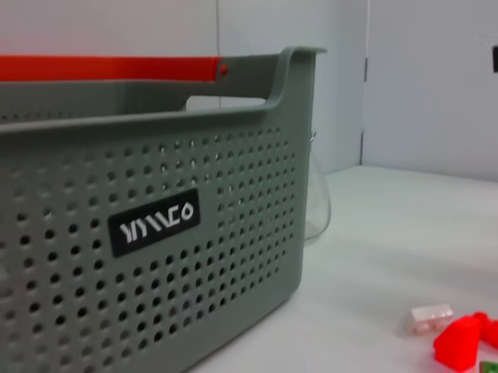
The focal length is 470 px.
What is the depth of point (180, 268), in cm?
26.4
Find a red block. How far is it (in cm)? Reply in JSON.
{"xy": [461, 342], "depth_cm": 28.8}
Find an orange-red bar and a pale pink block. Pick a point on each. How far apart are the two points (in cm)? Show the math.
Orange-red bar: pixel (109, 68), depth ≈ 48.5 cm
Pale pink block: pixel (430, 317), depth ≈ 33.1 cm
Gap across the image ≈ 34.0 cm
Depth gap = 48.5 − 33.1 = 15.4 cm
Distance = √(gap across the image² + depth gap²) = √(34.0² + 15.4²) = 37.3 cm
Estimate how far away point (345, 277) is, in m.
0.43
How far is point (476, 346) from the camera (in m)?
0.30
